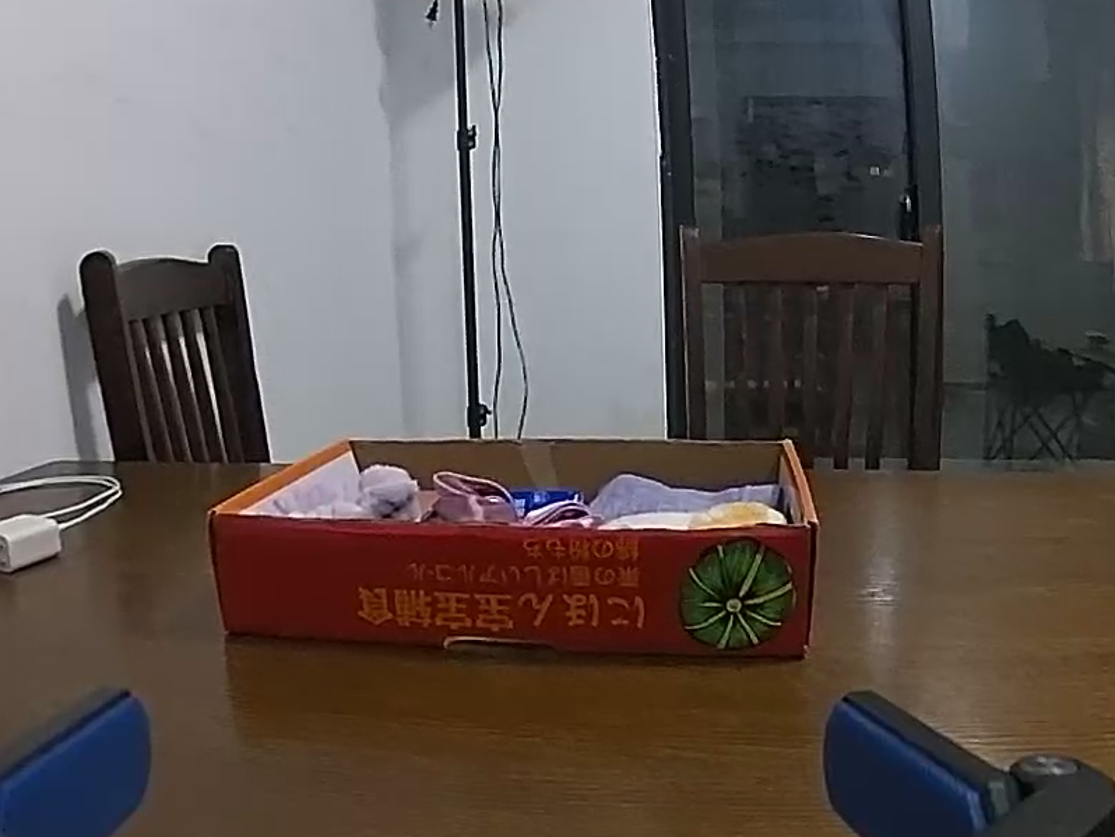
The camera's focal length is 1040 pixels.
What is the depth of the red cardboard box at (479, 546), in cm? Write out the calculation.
True size ≈ 31.5 cm
Edges: (211, 544), (813, 549)
Size in the image = √((813 - 211)² + (549 - 544)²) = 602 px
Distance from the camera = focal length · true size / size in the image = 1040 · 31.5 / 602 = 54.4 cm
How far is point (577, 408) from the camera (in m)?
2.241
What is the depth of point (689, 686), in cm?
47.6
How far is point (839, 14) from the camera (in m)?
2.069
